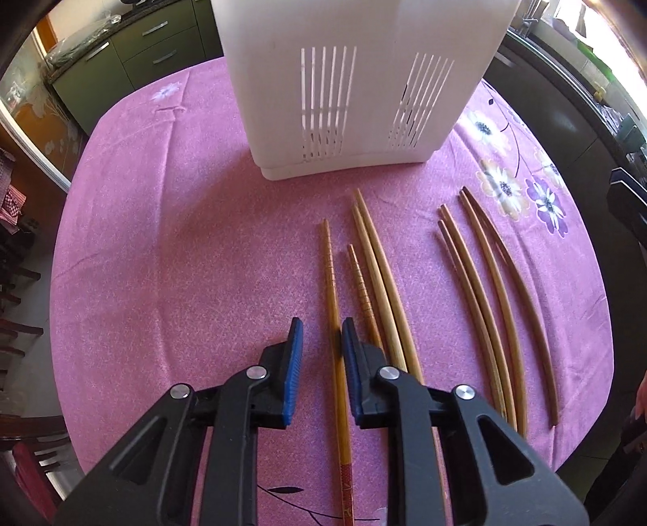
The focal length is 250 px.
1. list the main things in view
Several chopsticks, a white slotted container, a pink-purple tablecloth with flowers, black gripper jaws, and kitchen cabinets and a counter in the background.
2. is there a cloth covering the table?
Yes, a tablecloth covers it.
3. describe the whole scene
A wide-angle view looks down at a table with a pink-purple floral cloth, where loose wooden chopsticks lie in front of a white slotted container. Black gripper jaws reach in from the bottom edge. Kitchen cabinets and countertops surround the table, with some dark wooden furniture at the left.
4. Looking at this photo, what's the depth of pixel [381, 283]? Report lengths in inches.
5.4
